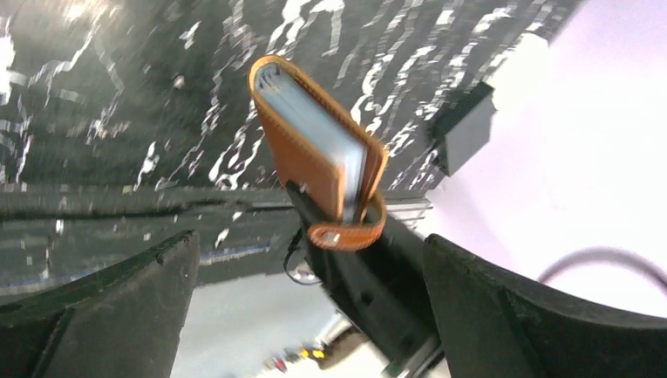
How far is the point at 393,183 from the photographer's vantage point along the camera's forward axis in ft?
2.04

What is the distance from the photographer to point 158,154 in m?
0.29

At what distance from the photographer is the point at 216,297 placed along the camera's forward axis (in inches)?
19.49

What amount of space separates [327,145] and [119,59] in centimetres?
15.6

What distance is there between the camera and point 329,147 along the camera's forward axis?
0.541 ft

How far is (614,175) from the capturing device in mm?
617

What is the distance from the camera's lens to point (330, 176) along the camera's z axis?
0.564 ft

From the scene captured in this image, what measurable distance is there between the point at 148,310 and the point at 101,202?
229 millimetres

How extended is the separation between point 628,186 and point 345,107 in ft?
1.63

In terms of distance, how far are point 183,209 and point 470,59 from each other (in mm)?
408

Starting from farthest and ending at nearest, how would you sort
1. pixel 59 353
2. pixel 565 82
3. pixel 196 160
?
pixel 565 82
pixel 196 160
pixel 59 353

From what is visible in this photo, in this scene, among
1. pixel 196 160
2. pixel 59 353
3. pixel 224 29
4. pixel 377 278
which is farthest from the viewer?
pixel 196 160

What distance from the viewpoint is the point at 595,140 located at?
63.1 centimetres

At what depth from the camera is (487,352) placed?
0.311 ft

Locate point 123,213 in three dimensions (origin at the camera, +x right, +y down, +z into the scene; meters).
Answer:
(-0.179, 0.021, 0.310)

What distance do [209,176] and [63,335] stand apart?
0.940ft

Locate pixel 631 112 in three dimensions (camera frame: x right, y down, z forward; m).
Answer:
(0.463, -0.119, 0.606)

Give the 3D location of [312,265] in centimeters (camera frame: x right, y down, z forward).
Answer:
(-1.5, 5.5, 26.7)

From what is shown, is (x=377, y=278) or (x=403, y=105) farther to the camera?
(x=403, y=105)

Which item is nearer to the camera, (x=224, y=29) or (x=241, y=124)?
(x=224, y=29)

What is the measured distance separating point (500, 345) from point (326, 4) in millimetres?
284

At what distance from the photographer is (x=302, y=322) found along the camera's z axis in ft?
2.64

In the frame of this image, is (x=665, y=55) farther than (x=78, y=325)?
Yes
